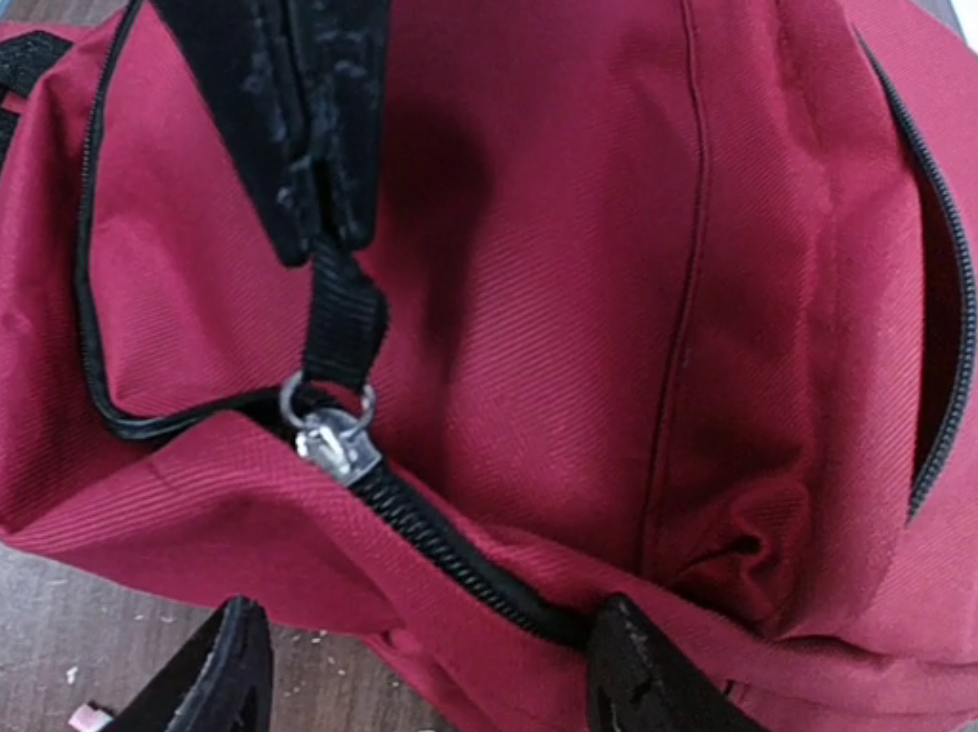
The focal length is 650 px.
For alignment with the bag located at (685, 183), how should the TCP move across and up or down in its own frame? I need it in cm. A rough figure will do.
6 right, 5 up

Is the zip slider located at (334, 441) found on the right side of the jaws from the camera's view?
no

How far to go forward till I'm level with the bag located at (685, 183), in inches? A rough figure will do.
3

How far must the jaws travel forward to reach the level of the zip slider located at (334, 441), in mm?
9

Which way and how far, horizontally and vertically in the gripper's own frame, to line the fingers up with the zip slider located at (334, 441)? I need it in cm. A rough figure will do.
1 left, 3 up

